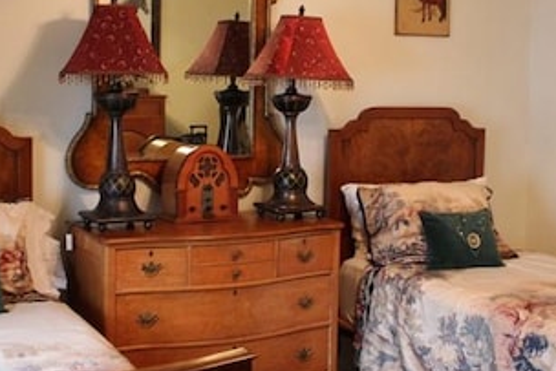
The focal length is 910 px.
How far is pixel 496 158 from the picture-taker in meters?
4.53

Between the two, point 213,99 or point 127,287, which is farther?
point 213,99

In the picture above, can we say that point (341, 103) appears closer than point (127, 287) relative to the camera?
No

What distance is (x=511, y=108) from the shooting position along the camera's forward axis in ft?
14.9

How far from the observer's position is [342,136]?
406cm

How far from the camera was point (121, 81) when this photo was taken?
348cm

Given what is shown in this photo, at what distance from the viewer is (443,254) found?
144 inches

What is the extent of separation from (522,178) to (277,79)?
1.59 meters

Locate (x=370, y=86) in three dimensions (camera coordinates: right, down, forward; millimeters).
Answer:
(426, -455, 4163)

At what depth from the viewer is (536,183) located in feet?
14.9

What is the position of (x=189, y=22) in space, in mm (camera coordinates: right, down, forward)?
(-364, -670, 3732)

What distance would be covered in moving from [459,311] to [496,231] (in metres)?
1.01

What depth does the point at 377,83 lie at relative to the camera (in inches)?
164

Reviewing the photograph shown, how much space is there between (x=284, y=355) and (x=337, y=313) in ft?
1.23

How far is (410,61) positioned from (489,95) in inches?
19.6

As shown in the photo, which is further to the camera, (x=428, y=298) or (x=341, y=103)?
(x=341, y=103)

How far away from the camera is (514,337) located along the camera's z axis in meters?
3.05

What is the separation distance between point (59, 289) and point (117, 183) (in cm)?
44

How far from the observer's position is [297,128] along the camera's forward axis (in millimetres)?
3993

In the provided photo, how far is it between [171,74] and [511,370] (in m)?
1.75

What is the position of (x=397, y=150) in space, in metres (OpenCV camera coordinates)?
(0.56, -0.16, 4.20)
